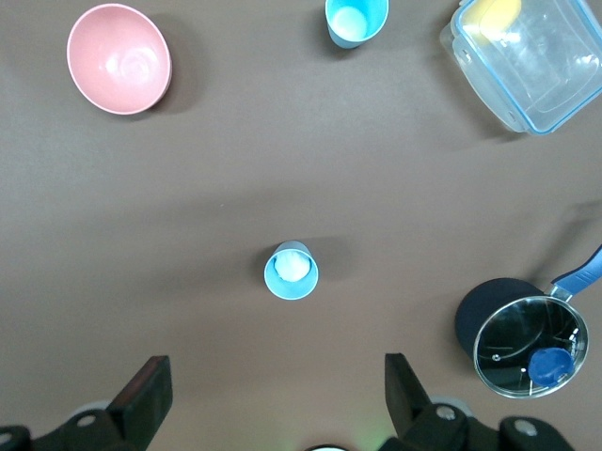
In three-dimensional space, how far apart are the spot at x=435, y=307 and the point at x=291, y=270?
The spot at x=435, y=307 and the point at x=291, y=270 are 26 centimeters apart.

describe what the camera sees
A gripper's dark fingers over a grey-brown surface with a pink bowl, two blue cups, a clear plastic container holding something yellow, and a dark blue pot with a glass lid.

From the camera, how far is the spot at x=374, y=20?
The depth of the spot at x=374, y=20 is 48 centimeters.

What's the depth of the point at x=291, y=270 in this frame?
The range from the camera to the point at x=291, y=270 is 57 centimeters.

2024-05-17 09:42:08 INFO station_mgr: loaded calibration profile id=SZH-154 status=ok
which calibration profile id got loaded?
SZH-154

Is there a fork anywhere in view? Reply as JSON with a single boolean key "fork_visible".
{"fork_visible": false}

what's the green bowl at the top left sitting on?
It's pink, on a grey-brown surface.

